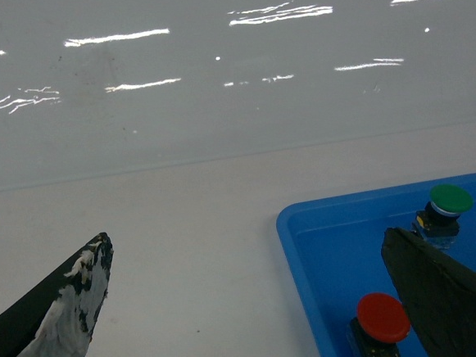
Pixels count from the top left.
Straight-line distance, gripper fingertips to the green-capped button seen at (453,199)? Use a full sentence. Distance from the claw tips to the green-capped button seen at (453,199) is estimated at 32.9 centimetres.
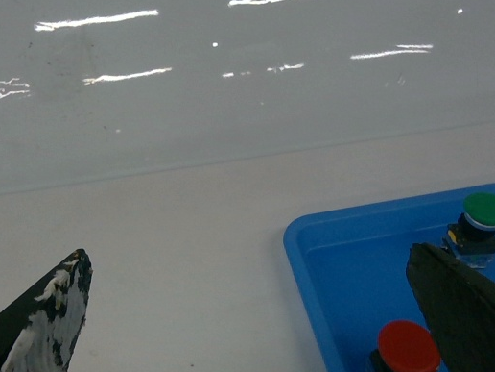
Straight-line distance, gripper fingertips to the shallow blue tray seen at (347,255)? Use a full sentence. Distance from the claw tips to the shallow blue tray seen at (347,255) is estimated at 33.5 centimetres.
